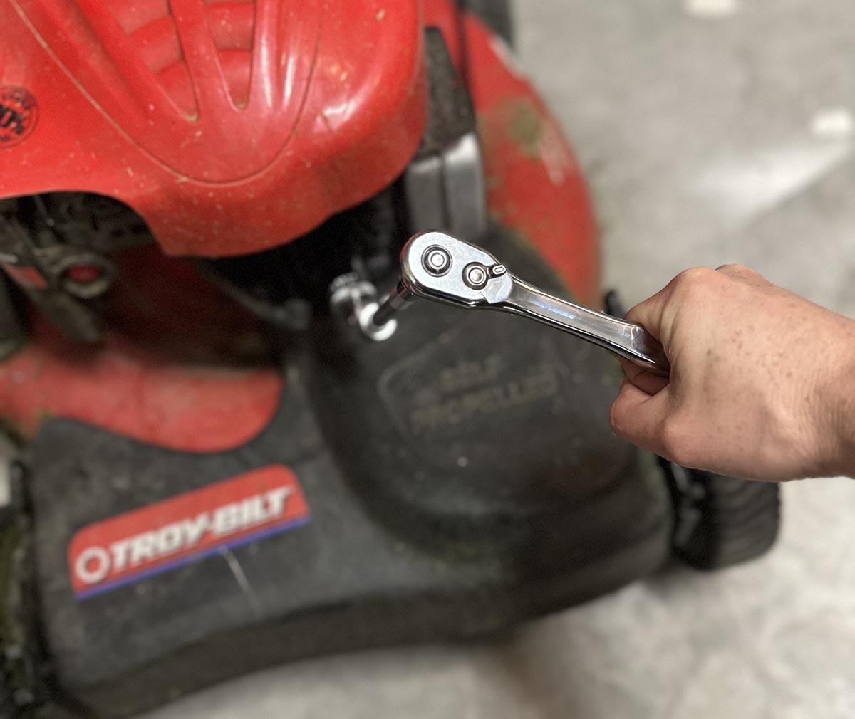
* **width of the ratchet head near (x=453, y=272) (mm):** 29
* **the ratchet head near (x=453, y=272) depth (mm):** 585
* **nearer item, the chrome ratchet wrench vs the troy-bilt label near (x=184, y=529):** chrome ratchet wrench
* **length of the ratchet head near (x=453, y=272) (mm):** 52
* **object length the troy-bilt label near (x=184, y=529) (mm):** 151
